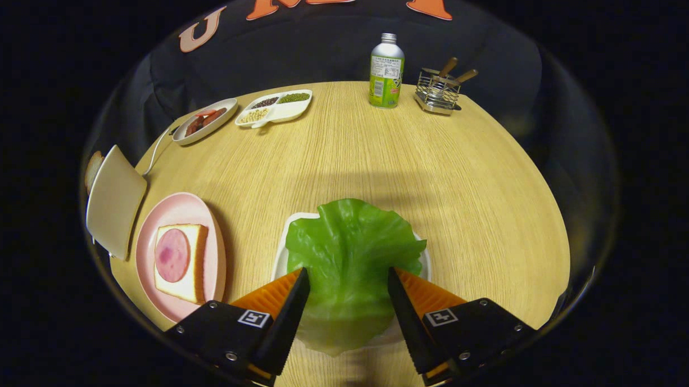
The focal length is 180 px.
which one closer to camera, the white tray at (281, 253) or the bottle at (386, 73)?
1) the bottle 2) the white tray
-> 2
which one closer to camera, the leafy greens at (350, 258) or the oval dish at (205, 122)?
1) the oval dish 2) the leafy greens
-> 2
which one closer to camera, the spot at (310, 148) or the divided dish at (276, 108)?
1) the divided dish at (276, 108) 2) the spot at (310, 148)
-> 2
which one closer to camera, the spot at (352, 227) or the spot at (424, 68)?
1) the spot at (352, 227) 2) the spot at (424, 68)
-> 1
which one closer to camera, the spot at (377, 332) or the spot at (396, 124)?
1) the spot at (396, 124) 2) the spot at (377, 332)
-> 2
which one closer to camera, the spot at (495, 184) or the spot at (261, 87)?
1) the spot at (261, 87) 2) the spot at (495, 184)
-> 2
